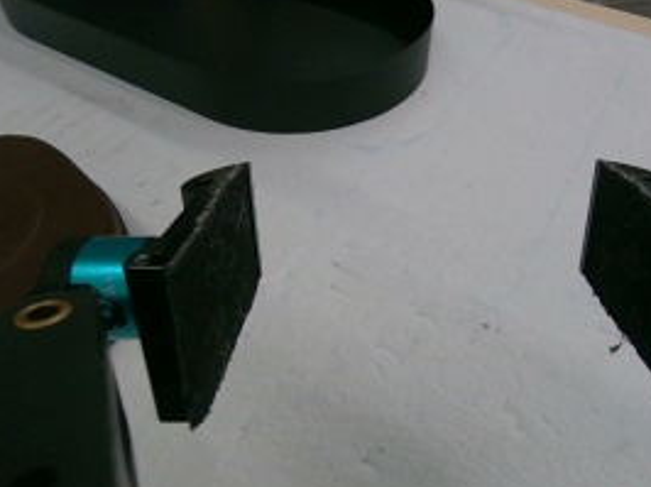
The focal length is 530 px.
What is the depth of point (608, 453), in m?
0.159
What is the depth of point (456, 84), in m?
0.295
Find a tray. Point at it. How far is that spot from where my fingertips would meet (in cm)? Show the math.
Where the fingertips would meet: pixel (420, 258), depth ≈ 11.2 cm
Tray: pixel (270, 28), depth ≈ 33.4 cm
Forward = object depth - fingertip depth = 33.4 - 11.2 = 22.2 cm
Right of the fingertips ≈ -7.7 cm
Down from the fingertips ≈ -13.1 cm
Total distance = √(forward² + right² + down²) = √(22.2² + (-7.7)² + (-13.1)²) = 26.9 cm
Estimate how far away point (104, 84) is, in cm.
28.5
